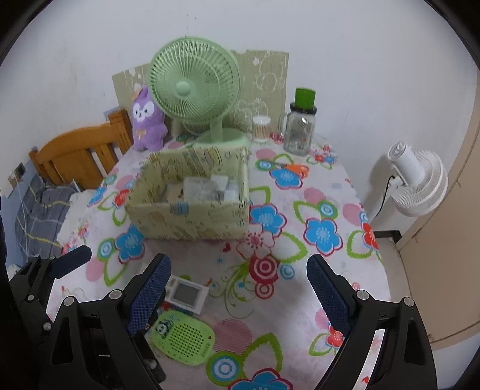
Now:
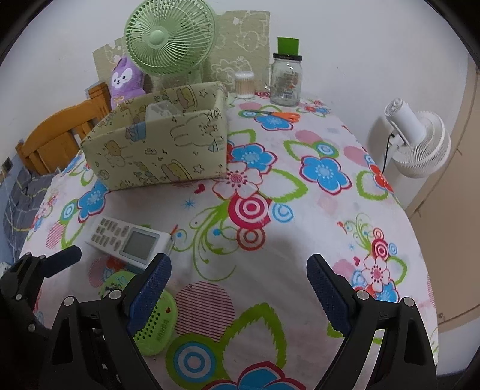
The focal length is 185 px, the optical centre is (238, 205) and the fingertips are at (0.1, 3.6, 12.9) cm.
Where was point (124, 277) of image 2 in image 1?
[175, 315]
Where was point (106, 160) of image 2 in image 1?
[149, 222]
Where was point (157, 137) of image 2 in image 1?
[197, 215]
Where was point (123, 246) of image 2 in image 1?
[173, 294]
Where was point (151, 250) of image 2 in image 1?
[196, 298]
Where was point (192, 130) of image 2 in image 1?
[226, 213]
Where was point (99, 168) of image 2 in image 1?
[140, 224]
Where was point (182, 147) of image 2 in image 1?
[216, 222]
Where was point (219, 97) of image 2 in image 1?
[244, 173]
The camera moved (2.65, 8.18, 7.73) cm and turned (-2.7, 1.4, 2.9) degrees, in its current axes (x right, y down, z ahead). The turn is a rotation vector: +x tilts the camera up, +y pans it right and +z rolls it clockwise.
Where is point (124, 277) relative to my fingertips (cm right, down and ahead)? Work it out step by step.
In image 1: (175, 315)
Lens distortion: too large to triangulate
Estimated depth ~ 15.5 cm
Right of the camera ~ -11.8 cm
Down from the camera ~ 7.5 cm
From the fingertips = (right, down, depth) - fingertips = (-11.8, 7.5, 15.5) - (0.1, 3.6, 12.9) = (-11.9, 3.9, 2.6) cm
Between the fingers? no
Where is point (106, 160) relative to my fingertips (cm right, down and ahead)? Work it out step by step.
In image 1: (149, 222)
Lens distortion: too large to triangulate
Estimated depth ~ 19.9 cm
Right of the camera ~ -18.0 cm
Down from the camera ~ -6.0 cm
From the fingertips = (right, down, depth) - fingertips = (-18.0, -6.0, 19.9) - (0.1, 3.6, 12.9) = (-18.1, -9.6, 7.0) cm
Between the fingers? no
